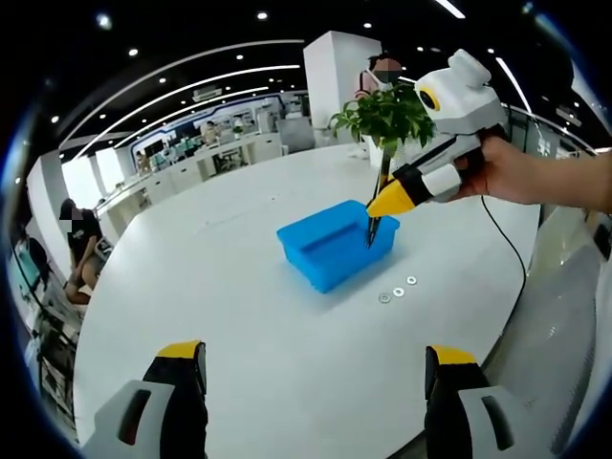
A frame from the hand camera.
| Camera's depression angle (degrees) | 33 |
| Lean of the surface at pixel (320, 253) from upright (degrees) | 88 |
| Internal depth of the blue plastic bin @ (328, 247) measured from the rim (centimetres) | 4.9 |
